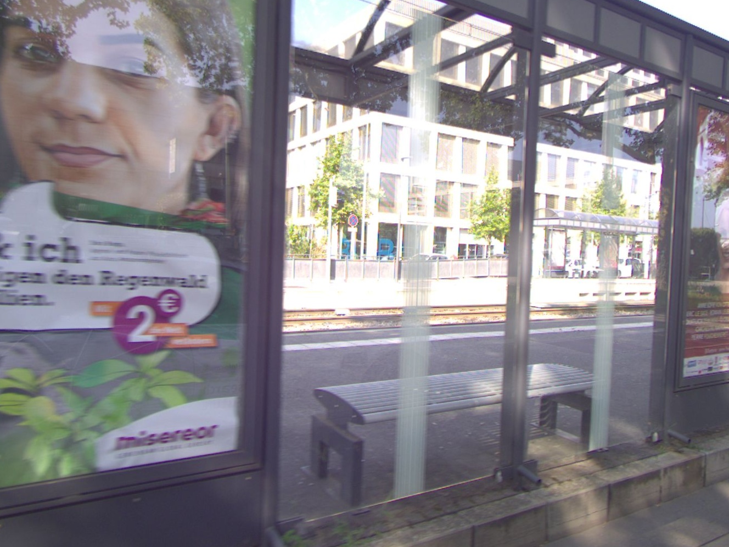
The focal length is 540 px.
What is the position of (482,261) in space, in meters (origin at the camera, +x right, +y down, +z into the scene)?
(5.06, -0.51, 23.58)

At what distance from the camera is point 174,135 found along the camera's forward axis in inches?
72.8

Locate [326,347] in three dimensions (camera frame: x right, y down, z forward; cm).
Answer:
(-42, 78, 590)

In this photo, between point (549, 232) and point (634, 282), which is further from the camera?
point (549, 232)

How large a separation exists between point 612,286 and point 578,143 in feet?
57.7

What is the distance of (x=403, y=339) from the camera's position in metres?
6.65

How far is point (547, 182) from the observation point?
5255 centimetres

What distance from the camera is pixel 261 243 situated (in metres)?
2.00

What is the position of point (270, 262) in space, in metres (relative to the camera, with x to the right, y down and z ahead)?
(-0.36, -0.04, 2.03)

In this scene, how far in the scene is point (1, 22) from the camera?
5.04 ft

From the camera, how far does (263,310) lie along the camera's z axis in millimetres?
2007

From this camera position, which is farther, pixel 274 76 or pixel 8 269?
pixel 274 76

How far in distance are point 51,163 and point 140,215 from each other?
0.99 ft

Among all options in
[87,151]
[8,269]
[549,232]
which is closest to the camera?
[8,269]

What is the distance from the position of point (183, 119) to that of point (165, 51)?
214mm

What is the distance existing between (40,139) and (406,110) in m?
1.42

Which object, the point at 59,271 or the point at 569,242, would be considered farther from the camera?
the point at 569,242

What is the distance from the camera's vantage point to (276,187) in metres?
2.08

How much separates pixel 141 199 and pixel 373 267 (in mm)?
18581

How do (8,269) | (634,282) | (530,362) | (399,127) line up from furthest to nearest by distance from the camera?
(634,282), (530,362), (399,127), (8,269)

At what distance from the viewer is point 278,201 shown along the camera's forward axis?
78.3 inches

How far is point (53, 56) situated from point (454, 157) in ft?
151

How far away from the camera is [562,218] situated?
23.4 meters
